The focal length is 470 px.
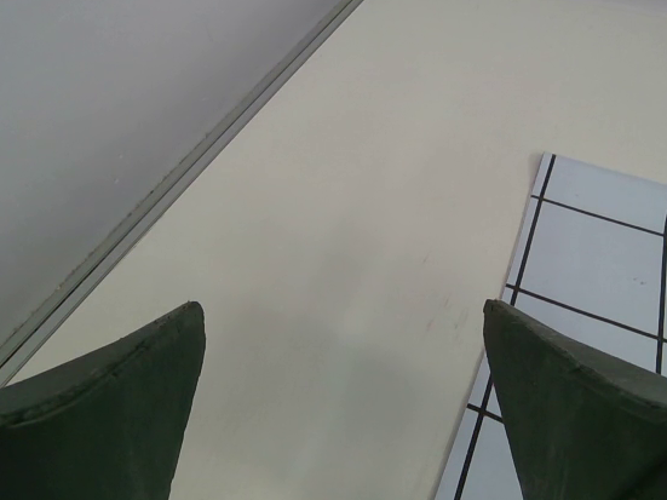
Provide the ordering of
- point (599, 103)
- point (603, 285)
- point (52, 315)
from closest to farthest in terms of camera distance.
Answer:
point (603, 285)
point (52, 315)
point (599, 103)

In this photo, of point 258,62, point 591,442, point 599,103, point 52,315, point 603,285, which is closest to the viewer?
point 591,442

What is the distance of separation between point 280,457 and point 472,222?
0.634 ft

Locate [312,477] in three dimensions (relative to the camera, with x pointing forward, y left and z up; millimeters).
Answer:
(226, 10, -110)

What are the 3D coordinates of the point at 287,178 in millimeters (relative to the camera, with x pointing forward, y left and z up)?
(353, 34, 53)

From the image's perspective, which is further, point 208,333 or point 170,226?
point 170,226

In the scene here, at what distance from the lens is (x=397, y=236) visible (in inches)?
12.39

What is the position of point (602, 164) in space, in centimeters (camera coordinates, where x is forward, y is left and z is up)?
(34.9, -20.4, 6.5)

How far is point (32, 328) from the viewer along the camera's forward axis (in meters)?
0.326

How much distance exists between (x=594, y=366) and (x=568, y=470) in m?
0.022

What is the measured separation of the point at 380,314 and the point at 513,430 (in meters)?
0.159

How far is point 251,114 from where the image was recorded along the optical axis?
425mm

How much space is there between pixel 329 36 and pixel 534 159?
0.847ft

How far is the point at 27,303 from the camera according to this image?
1.098ft

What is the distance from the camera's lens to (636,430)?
0.070 meters

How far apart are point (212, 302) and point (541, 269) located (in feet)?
0.679

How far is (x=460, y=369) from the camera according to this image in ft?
0.840

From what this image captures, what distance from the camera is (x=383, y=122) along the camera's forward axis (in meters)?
0.388

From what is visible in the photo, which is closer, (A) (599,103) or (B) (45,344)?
(B) (45,344)

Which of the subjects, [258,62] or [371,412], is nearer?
[371,412]

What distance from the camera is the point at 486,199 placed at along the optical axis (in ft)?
1.090

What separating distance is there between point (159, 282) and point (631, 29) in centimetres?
50.9

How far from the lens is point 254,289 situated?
294mm
